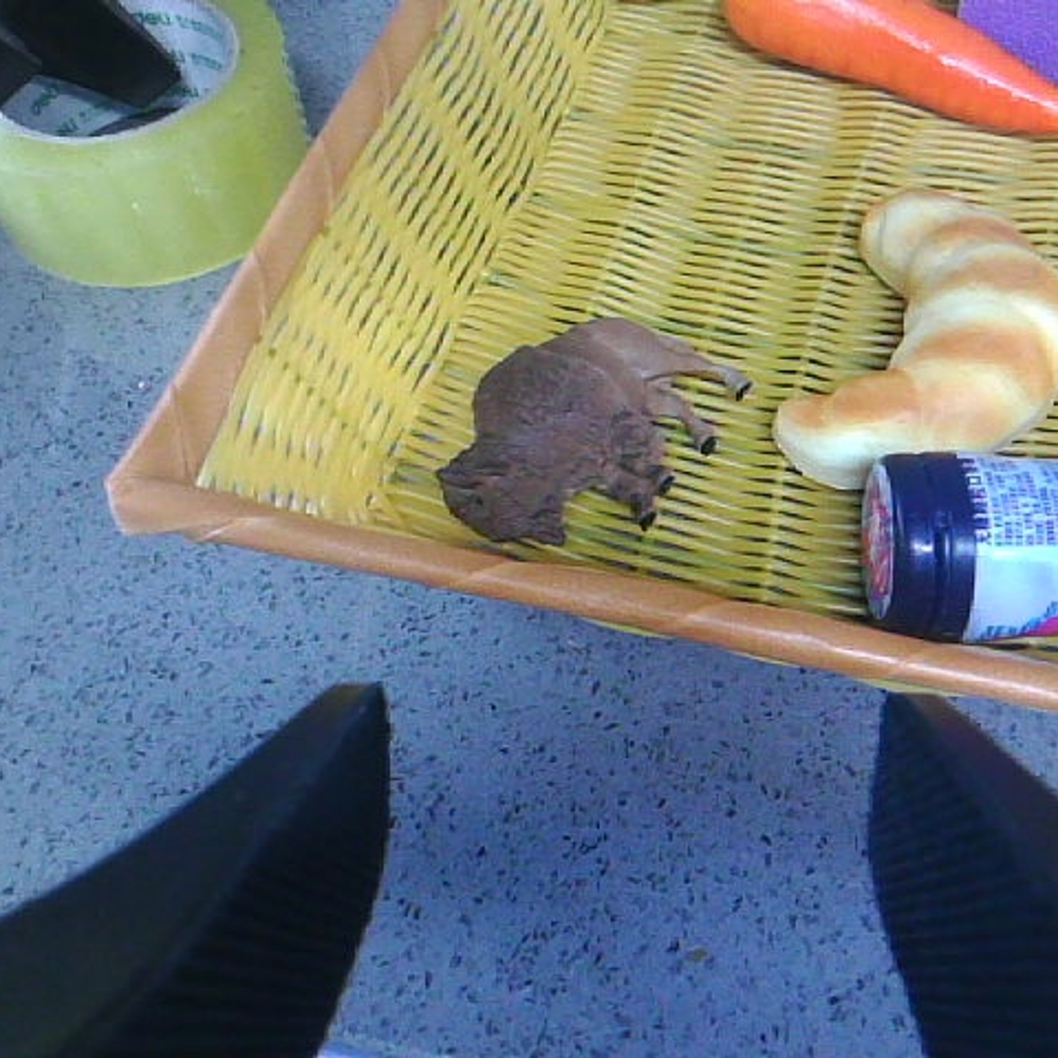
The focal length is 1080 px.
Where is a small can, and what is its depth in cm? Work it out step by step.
Position in the image: (1050, 549)
Edge pixels: (1052, 459), (1052, 635)
Size in pixels = 635 - 459 = 176 px
Physical size ~ 4.3 cm
Distance = focal length * physical size / size in pixels = 1080 * 4.3 / 176 = 26.4 cm
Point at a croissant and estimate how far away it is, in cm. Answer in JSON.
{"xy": [940, 340], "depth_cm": 30.1}
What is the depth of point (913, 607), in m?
0.261
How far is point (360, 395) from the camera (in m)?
0.295
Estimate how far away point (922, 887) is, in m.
0.102
